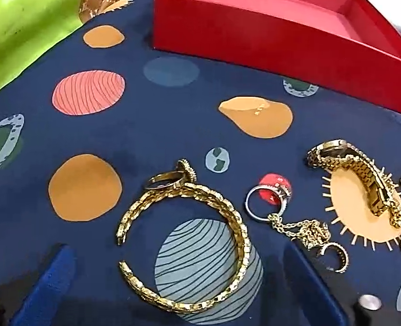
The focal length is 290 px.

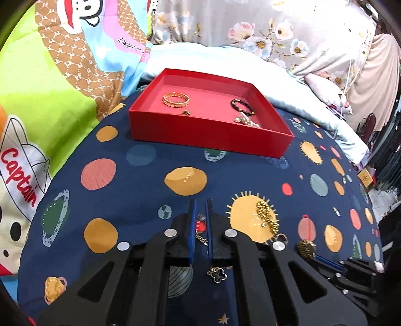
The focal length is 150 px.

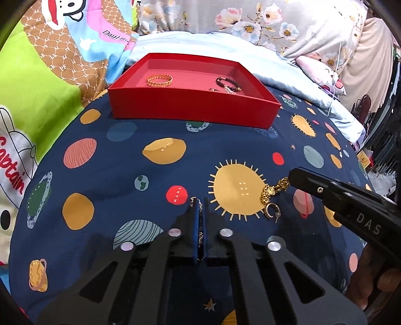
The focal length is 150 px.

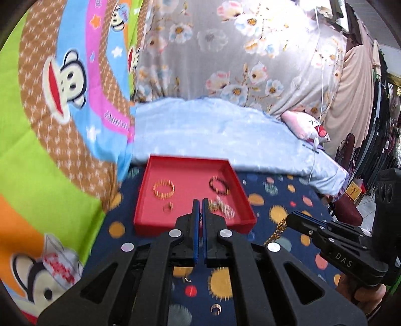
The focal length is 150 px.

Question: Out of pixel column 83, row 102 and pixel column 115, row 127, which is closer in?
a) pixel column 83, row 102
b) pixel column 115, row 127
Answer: a)

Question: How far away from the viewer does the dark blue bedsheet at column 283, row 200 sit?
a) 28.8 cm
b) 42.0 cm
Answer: b)

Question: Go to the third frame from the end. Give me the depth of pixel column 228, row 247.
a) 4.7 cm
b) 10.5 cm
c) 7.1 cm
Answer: c)

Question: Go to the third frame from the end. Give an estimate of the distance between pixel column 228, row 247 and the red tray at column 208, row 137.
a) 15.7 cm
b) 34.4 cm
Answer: a)

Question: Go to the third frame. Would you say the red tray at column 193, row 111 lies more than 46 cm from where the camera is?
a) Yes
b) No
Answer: b)

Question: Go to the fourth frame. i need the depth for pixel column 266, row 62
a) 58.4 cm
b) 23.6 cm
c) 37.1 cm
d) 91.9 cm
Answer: d)

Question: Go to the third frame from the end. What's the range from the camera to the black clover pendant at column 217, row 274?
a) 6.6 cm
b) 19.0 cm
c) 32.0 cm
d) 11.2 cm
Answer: d)

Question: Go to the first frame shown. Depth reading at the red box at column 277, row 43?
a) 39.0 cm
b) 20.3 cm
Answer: b)

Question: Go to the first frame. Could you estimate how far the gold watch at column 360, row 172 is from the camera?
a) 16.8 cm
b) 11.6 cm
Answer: a)

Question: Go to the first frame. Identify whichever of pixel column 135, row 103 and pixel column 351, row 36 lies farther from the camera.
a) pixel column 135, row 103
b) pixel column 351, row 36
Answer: b)

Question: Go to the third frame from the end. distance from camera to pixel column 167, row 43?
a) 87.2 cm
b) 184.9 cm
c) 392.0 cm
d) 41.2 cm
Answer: a)

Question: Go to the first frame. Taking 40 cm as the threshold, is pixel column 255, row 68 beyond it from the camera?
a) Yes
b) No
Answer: b)

